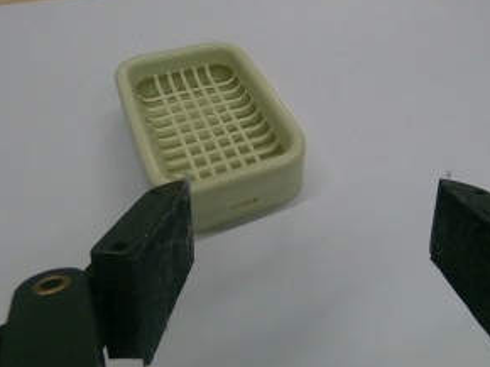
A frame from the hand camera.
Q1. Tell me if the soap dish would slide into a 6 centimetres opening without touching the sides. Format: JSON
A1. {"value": false}

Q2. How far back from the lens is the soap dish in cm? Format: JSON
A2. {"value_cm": 21.7}

